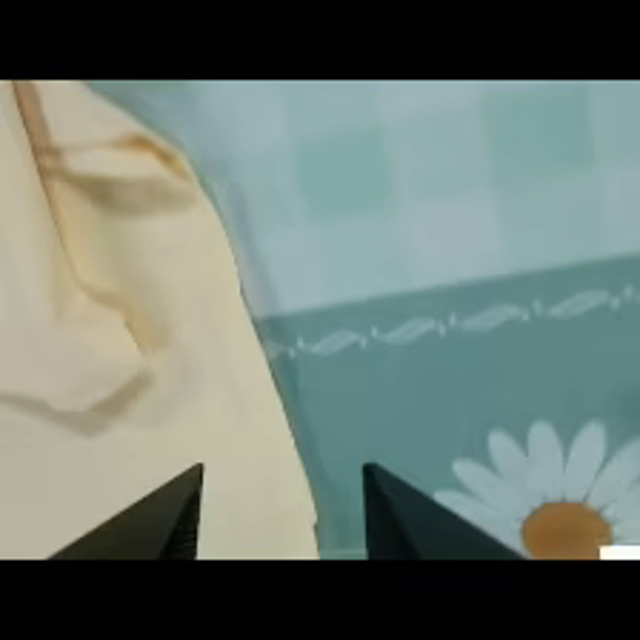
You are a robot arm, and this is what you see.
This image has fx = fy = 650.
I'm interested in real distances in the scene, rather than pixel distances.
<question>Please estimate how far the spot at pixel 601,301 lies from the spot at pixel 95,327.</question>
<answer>approx 24.9 cm</answer>
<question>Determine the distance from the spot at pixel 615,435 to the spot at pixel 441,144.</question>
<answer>My estimate is 15.7 cm.</answer>
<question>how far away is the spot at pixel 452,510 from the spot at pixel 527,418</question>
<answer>It comes to 6.1 cm.</answer>
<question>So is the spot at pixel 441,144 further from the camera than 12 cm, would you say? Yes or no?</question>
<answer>Yes</answer>
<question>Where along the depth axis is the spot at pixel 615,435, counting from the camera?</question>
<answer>The spot at pixel 615,435 sits about 30.5 cm away.</answer>
